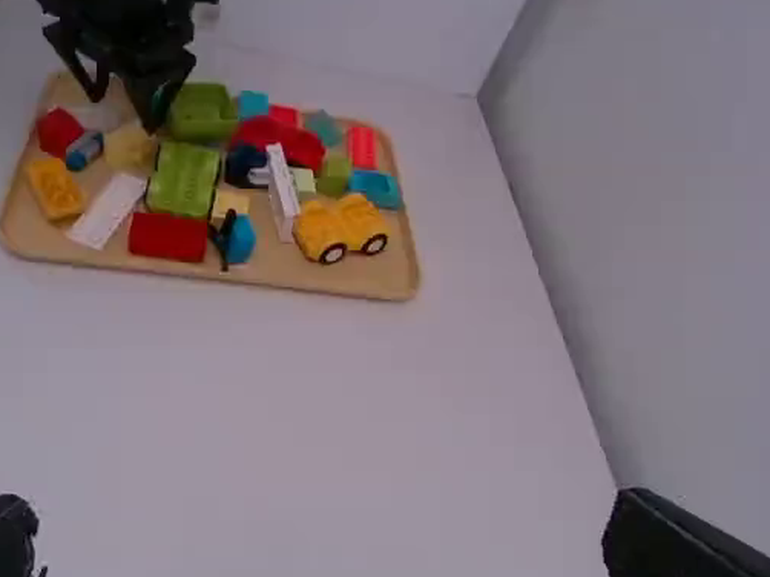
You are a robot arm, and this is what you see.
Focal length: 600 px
### open gripper how much for the small yellow block @ <60, 198>?
around 3.5 centimeters

